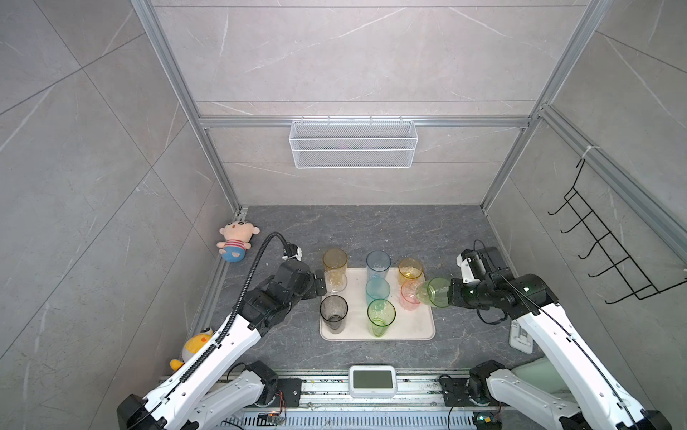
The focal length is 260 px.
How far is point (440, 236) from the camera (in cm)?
112.8
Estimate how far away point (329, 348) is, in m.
0.832
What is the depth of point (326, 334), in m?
0.850
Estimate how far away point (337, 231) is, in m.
1.146
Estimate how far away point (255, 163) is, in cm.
109.2
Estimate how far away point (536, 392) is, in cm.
54.1
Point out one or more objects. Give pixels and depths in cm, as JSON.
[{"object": "short yellow glass", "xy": [412, 269], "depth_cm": 95.6}, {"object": "dark grey smoked glass", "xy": [333, 315], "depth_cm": 88.7}, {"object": "blue glass", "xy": [378, 262], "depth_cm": 86.5}, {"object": "teal glass", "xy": [375, 288], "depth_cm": 96.3}, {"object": "tall green glass", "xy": [379, 314], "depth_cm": 76.7}, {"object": "white digital timer display", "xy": [366, 381], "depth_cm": 73.2}]
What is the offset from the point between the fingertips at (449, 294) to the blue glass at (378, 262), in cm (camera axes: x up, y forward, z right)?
7.7, 12.2, -18.7
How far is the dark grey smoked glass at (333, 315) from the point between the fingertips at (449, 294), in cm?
38.4
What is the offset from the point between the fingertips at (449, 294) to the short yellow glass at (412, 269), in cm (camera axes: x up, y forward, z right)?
3.9, 21.3, -5.5
